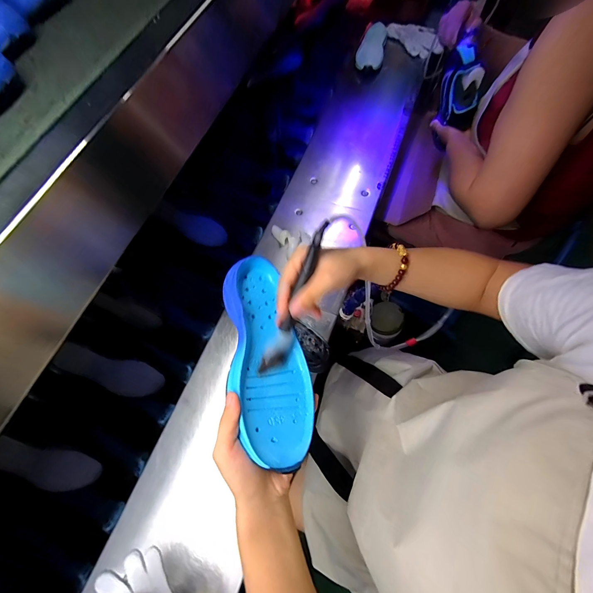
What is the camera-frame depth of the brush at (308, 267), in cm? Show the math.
Edge pixels: (328, 219), (263, 372)
Physical size across the line of sight: about 17.7 cm
Size in pixels = sqrt((328 - 263)^2 + (372 - 219)^2) = 166 px
Focal length: about 280 px
Depth = focal length * physical size / size in pixels = 280 * 17.7 / 166 = 29.9 cm
